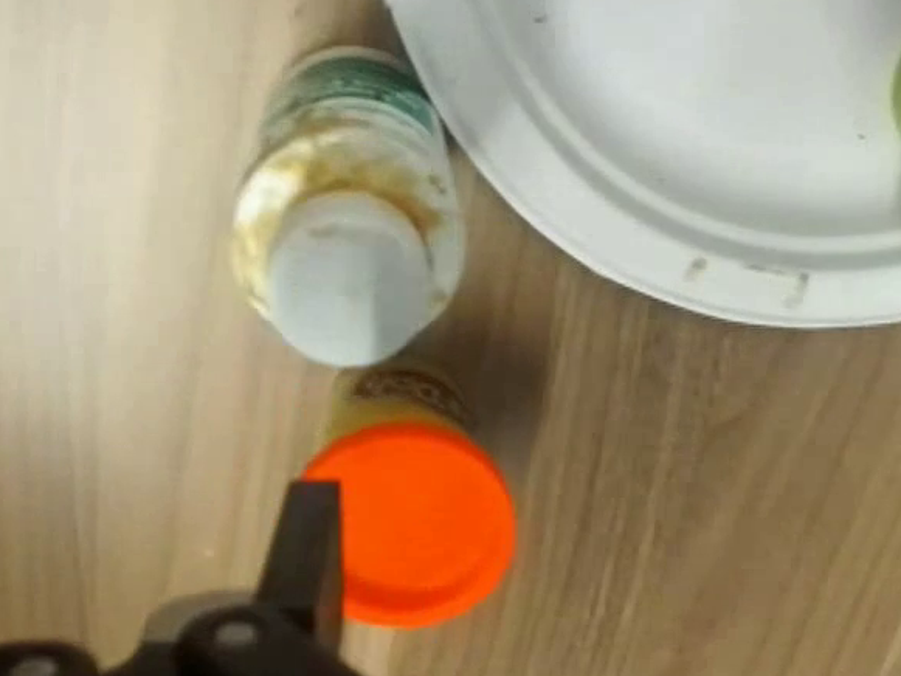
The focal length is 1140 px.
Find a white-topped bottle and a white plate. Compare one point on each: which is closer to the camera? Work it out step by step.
White-topped bottle: at (345, 220), depth: about 17.7 cm
White plate: at (661, 3), depth: about 25.6 cm
Comparison: 17.7 < 25.6
Closer to the camera: white-topped bottle
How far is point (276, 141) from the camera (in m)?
0.199
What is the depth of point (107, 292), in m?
0.281
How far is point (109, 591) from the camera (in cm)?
32.1
